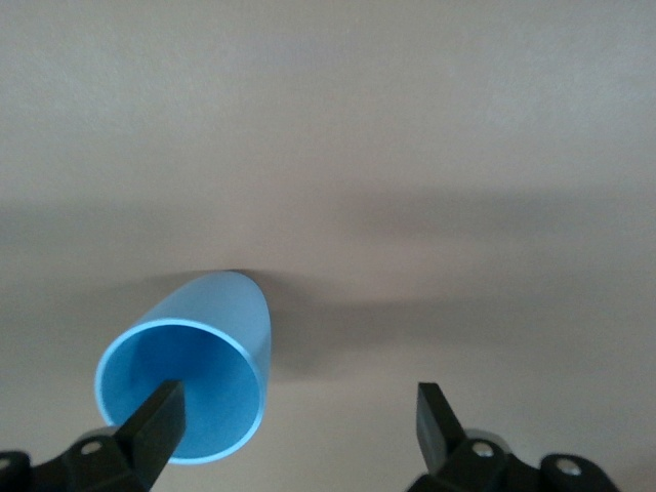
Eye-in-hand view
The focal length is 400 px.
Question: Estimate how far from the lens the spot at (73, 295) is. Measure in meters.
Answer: 0.278 m from the camera.

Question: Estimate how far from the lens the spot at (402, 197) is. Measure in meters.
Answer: 0.265 m from the camera.

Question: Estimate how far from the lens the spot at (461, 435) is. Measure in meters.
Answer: 0.114 m from the camera.

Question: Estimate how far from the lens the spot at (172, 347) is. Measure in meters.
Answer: 0.251 m from the camera.

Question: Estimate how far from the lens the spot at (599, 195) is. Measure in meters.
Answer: 0.268 m from the camera.

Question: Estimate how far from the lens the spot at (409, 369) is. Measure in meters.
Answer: 0.301 m from the camera.

